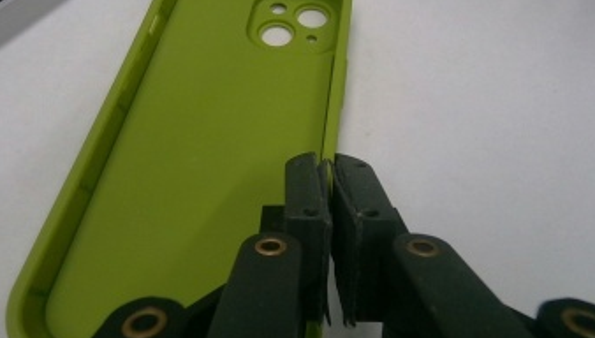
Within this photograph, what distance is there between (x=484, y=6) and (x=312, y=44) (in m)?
0.083

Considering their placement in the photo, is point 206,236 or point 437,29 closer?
point 206,236

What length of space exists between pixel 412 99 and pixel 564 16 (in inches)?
3.49

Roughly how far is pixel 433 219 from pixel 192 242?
0.073m

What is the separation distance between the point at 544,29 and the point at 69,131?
7.60 inches

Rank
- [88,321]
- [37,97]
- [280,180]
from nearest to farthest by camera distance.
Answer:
[88,321], [280,180], [37,97]

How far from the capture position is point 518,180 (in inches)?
5.04

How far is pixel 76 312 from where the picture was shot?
94 mm

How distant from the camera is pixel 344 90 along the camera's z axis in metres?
0.139

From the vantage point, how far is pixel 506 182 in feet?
0.419

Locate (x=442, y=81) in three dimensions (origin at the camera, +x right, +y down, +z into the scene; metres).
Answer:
(0.055, -0.033, 0.147)

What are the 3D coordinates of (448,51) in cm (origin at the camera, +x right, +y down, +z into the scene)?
(6.1, -4.7, 15.5)

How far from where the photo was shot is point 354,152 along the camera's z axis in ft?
0.429

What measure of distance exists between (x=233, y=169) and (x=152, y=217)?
0.095ft

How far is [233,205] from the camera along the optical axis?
10.9 cm

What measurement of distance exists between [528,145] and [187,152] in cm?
11.7

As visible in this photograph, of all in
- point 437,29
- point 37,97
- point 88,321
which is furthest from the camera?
point 437,29

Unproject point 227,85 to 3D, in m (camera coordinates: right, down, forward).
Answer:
(-0.026, -0.031, 0.139)

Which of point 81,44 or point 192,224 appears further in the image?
point 81,44

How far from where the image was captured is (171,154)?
0.121 m

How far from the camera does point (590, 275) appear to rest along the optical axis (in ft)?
0.374

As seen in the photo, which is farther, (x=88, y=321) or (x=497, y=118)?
(x=497, y=118)

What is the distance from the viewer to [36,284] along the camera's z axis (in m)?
0.095
